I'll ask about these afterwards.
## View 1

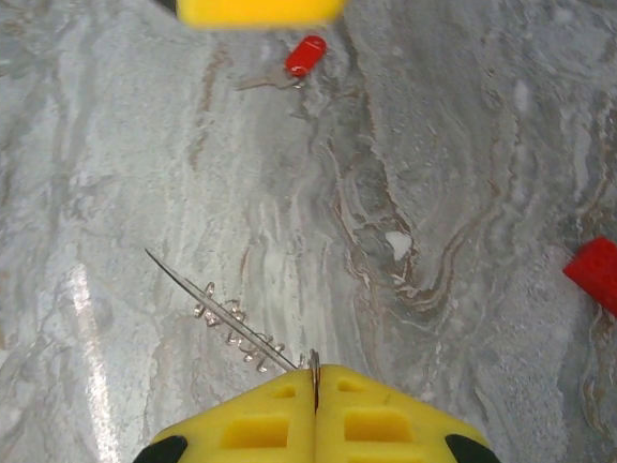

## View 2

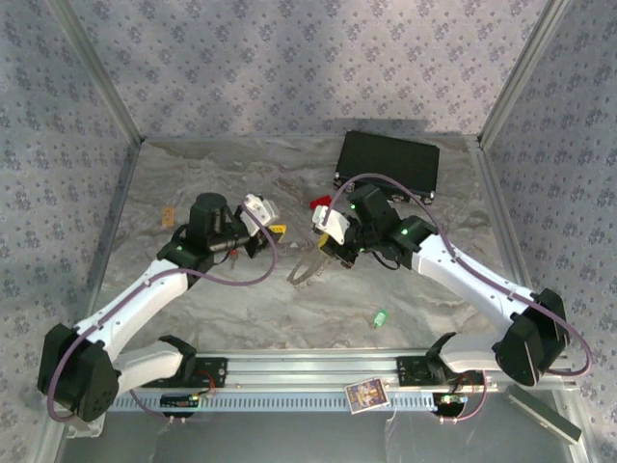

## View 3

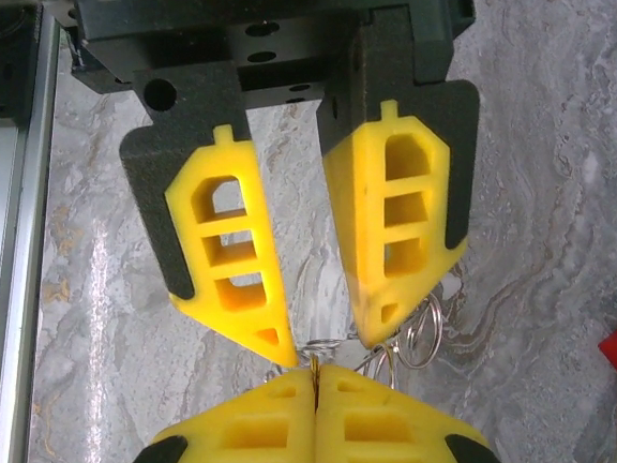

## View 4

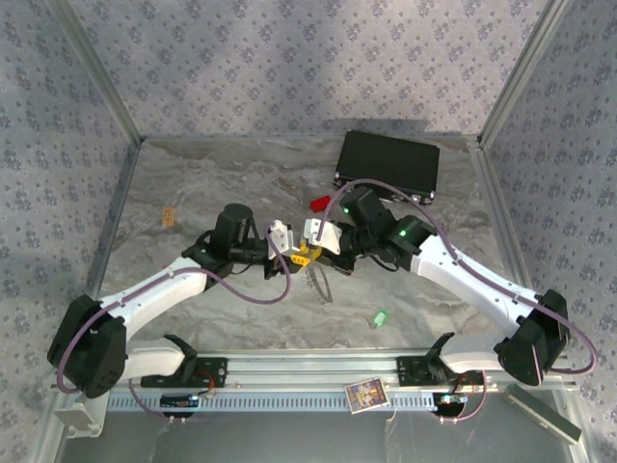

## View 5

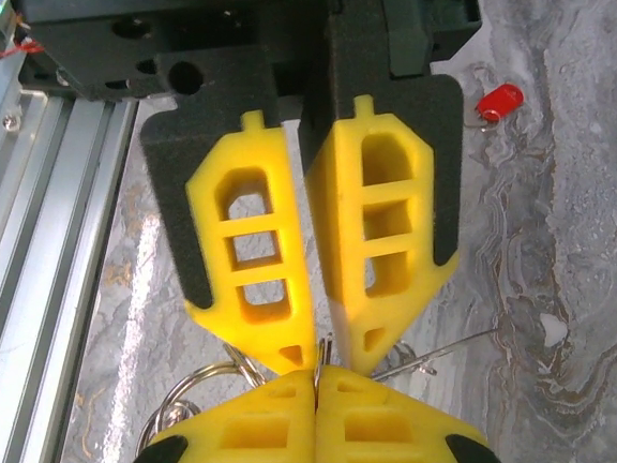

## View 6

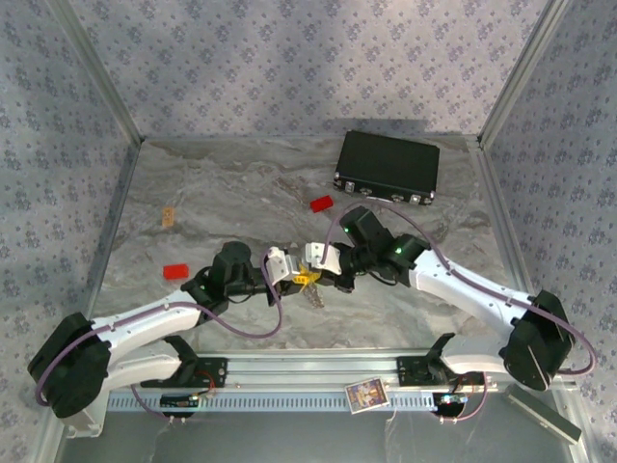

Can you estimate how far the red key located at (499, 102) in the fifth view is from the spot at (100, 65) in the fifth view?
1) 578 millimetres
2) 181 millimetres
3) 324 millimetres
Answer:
3
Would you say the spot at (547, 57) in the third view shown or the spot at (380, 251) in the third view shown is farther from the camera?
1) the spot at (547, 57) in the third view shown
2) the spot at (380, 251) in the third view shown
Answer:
1
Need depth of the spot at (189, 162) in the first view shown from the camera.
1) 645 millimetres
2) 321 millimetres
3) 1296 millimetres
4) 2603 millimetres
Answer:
2
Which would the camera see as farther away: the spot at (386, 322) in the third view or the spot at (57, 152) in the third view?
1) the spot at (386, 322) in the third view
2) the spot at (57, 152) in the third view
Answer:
2
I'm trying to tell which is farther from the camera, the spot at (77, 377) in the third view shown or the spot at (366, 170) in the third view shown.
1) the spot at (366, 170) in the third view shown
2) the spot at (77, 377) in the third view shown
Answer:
2
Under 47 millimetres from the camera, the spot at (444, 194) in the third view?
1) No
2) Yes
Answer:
1
